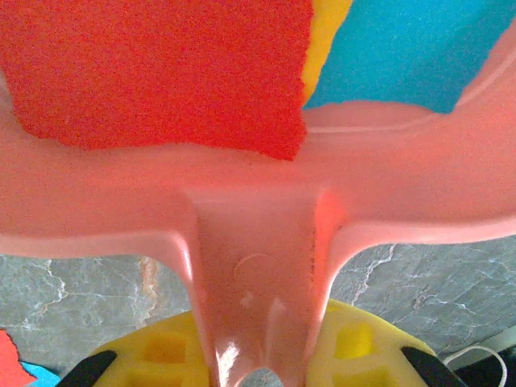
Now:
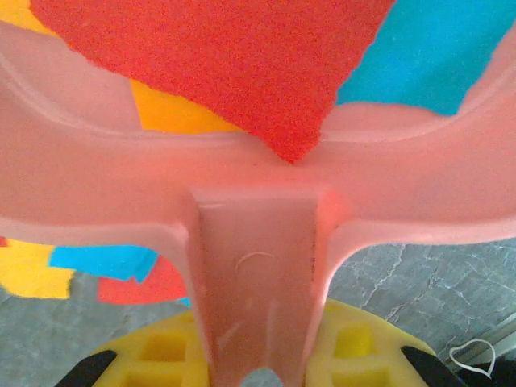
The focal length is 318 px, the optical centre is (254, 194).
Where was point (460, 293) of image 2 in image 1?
[463, 305]
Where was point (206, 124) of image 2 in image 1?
moved
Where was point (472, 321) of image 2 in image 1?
[475, 328]
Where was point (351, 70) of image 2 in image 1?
moved
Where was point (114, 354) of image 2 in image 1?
on the gripper
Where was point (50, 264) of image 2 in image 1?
out of view
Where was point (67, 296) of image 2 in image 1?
out of view
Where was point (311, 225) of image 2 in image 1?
moved
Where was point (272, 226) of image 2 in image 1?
moved
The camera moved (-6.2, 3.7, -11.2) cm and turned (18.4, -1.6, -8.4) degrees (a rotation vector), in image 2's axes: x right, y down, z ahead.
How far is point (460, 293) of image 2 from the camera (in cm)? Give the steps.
In image 1: (463, 305)
Lens distortion: small
Corrected for the turn = (463, 305) rotated by (-18.4, 1.6, 8.4) degrees = (492, 484)
Parallax in y = 484 - 293 = 191 px
Pixels from centre = 484 - 194 = 290 px
Depth = (focal length * move down - pixels from centre * move ahead) / parallax = (318 * 3.7 - 290 * (-11.2)) / 191 = (1176.6 - (-3248)) / 191 = 4424.6 / 191 = 23.2 cm
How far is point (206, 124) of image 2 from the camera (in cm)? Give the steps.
In image 1: it moved, so can't triangulate
Estimated depth ≈ 7.3 cm
